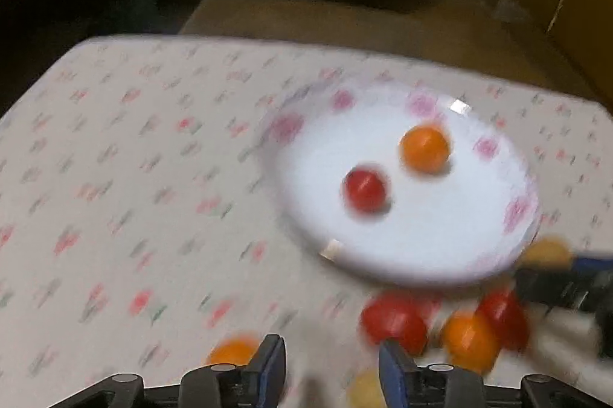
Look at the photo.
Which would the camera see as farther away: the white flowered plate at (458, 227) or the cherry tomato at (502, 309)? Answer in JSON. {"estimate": "white flowered plate"}
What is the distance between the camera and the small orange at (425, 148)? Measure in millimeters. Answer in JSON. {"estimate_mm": 298}
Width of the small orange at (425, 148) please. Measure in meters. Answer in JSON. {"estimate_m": 0.035}
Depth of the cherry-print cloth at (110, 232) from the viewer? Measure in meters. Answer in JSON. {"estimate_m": 0.247}
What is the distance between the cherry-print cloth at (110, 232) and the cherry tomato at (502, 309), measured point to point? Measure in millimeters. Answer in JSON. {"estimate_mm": 231}
